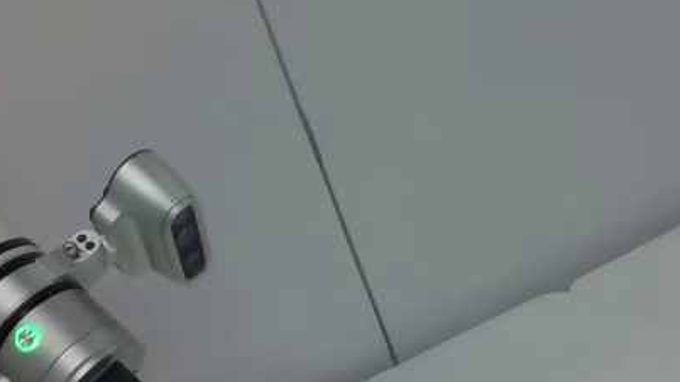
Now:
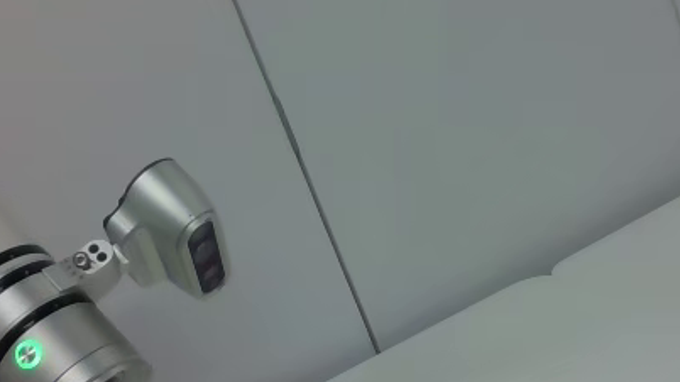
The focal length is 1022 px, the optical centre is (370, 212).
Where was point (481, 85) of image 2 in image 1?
[504, 99]
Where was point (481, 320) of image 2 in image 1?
[499, 334]
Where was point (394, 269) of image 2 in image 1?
[414, 281]
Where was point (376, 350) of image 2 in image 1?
[394, 361]
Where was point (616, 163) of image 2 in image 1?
[638, 180]
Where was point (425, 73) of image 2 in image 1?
[449, 87]
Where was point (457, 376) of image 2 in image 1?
out of view
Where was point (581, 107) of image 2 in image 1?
[603, 123]
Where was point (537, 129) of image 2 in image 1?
[559, 144]
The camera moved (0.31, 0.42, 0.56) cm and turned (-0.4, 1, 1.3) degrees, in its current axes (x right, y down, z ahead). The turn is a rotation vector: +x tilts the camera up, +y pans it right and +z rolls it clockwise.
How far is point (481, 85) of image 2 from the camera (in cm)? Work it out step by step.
In image 1: (504, 99)
Lens distortion: small
With the camera's turn undone = (504, 99) rotated by (0.4, -1, -1.3) degrees = (483, 89)
Disparity in y = 89 − 85 = 4 px, too small to triangulate
Estimated depth ≈ 89.3 cm
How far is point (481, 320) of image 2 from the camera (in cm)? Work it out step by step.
In image 1: (499, 334)
Lens distortion: small
With the camera's turn undone = (499, 334) rotated by (0.4, -1, -1.3) degrees = (483, 324)
Disparity in y = 324 − 320 = 4 px, too small to triangulate
Estimated depth ≈ 83.9 cm
